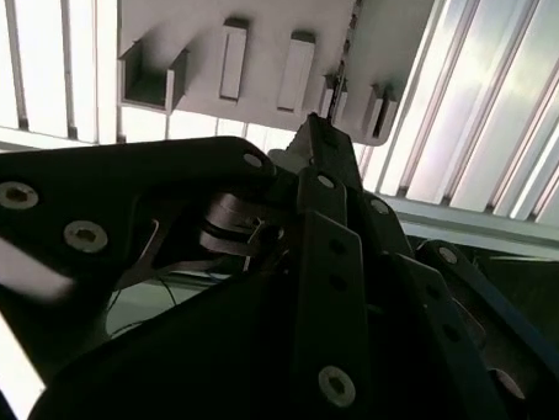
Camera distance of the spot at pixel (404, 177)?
40.9 centimeters
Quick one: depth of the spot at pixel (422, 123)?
37.6 centimeters
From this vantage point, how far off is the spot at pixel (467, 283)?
11.3 centimeters
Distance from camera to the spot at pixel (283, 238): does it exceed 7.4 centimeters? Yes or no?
Yes
